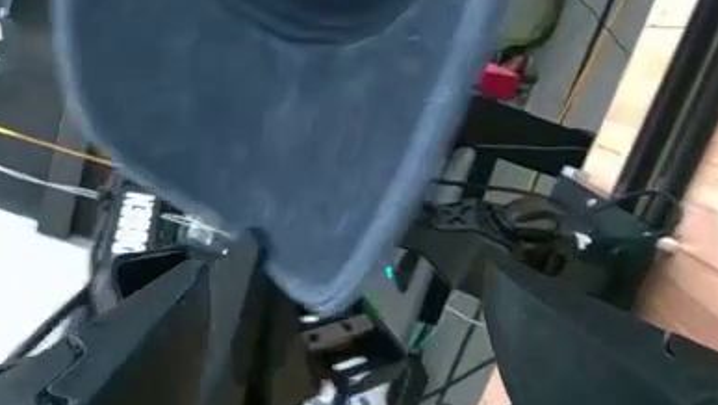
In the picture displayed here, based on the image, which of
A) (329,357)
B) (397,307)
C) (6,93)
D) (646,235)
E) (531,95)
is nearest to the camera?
(329,357)

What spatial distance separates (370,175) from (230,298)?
0.251 feet

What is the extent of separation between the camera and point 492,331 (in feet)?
0.347

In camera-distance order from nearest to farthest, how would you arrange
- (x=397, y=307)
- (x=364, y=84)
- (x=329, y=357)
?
(x=364, y=84), (x=329, y=357), (x=397, y=307)

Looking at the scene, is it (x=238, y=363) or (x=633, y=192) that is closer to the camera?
(x=238, y=363)

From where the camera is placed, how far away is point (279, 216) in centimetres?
19.5

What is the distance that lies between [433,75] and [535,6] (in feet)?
11.287

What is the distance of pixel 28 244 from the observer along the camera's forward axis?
3279 mm

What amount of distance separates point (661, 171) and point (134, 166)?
19.19 inches

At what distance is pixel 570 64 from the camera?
3.012 metres

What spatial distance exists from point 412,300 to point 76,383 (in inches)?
39.91

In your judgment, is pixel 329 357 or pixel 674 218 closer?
pixel 329 357

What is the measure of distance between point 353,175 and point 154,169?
95mm

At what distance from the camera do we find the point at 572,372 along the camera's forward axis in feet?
0.269

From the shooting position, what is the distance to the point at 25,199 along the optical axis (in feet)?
10.629

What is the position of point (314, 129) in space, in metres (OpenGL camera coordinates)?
(-0.014, 0.022, -0.182)

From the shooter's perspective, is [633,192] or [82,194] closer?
[633,192]

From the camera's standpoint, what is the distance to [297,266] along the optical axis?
0.187 meters

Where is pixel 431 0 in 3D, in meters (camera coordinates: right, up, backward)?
(0.016, 0.046, -0.139)

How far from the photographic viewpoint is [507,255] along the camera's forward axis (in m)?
0.530

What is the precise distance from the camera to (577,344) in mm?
81

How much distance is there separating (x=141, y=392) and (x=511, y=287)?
0.058 m

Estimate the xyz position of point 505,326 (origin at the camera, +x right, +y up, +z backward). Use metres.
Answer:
(0.023, -0.020, -0.100)
